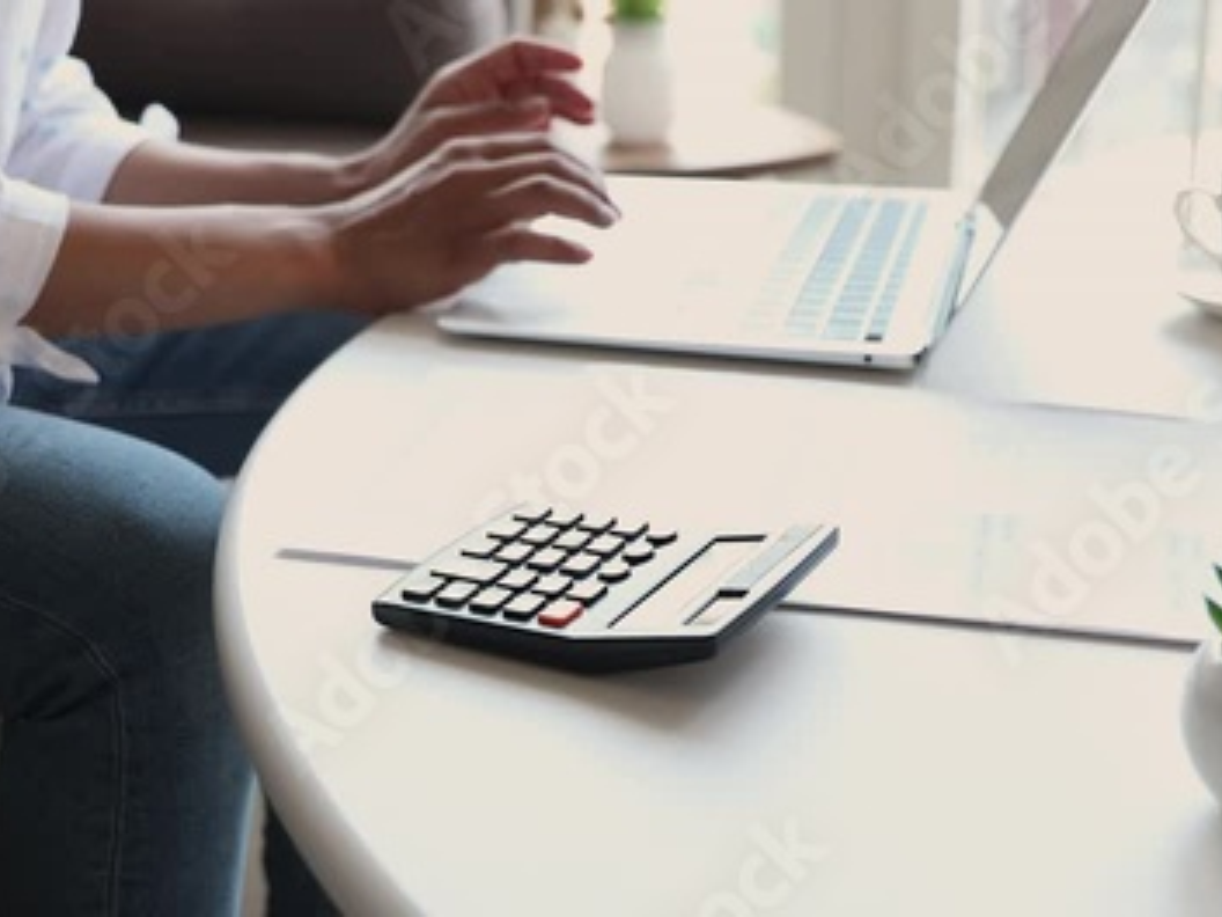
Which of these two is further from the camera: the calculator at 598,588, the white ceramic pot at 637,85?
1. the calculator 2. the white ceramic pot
2
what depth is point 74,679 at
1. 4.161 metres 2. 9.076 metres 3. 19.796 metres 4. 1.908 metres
4
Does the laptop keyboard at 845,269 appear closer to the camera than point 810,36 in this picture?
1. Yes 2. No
1
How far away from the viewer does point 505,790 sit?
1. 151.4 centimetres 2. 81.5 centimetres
1
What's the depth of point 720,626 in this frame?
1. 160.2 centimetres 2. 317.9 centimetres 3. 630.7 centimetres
1
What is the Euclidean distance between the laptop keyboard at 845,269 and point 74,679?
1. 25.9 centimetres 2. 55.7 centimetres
2
